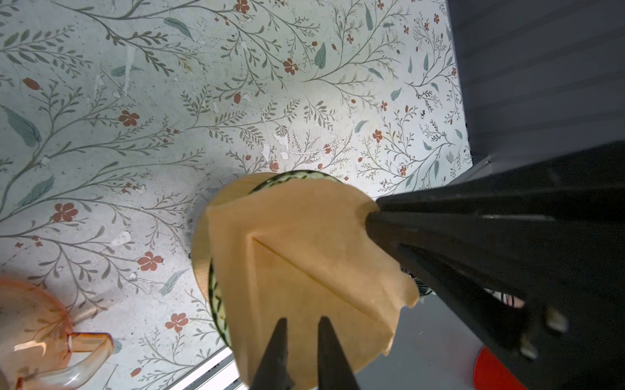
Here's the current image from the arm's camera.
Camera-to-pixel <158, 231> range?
0.222 m

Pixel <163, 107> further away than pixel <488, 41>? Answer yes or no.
No

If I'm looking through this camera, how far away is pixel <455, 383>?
0.518 m

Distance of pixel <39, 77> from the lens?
0.176 m

